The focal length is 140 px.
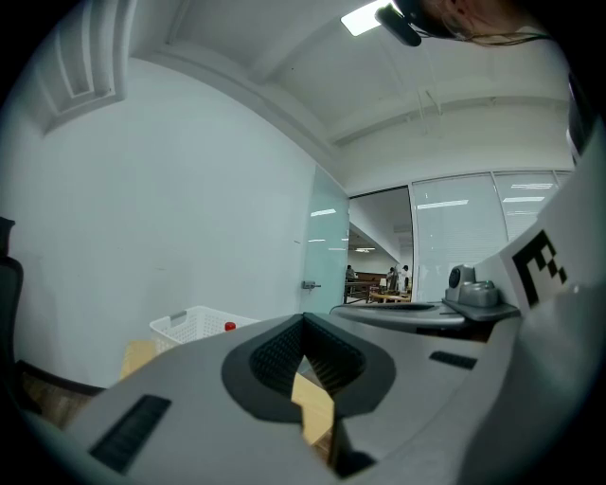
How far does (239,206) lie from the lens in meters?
0.977

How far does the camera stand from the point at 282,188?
1.267 meters

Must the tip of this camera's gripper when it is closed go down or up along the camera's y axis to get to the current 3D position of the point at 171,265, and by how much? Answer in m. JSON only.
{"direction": "down", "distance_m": 0.071}

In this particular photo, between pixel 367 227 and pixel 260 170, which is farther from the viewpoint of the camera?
pixel 367 227

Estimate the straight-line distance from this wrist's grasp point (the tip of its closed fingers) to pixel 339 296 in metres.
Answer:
1.865

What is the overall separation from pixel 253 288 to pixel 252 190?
2.505 feet

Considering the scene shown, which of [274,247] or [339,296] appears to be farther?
[339,296]

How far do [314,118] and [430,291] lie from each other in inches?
109.28

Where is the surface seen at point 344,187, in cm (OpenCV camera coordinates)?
(68.8, -91.8, 214.5)

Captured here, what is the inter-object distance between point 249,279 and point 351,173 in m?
2.158

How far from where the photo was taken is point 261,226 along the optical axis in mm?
1115

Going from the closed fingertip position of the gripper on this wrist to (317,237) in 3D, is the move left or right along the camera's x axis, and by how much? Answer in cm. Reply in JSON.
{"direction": "right", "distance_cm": 16.8}

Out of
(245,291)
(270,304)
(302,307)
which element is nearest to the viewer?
(245,291)

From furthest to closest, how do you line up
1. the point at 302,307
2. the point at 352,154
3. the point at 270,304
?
the point at 352,154
the point at 302,307
the point at 270,304

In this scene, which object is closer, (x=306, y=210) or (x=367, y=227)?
(x=306, y=210)

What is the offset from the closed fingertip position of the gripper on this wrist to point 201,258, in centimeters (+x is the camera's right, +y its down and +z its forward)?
(-63.6, 3.4, 68.1)

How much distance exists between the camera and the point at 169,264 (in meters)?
0.649

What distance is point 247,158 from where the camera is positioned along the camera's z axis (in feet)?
3.290

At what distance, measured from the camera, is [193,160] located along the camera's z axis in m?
0.722

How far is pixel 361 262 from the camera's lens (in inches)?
183.88

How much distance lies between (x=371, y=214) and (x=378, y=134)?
1.820 m

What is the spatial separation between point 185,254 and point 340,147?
286.8cm

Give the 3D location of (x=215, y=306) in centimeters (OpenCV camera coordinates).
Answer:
(-57.9, 42.0, 83.7)

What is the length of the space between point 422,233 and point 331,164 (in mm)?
1781

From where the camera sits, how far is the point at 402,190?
2077mm

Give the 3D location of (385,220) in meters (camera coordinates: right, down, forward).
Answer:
(2.385, -0.680, 3.657)

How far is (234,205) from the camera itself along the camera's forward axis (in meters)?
0.949
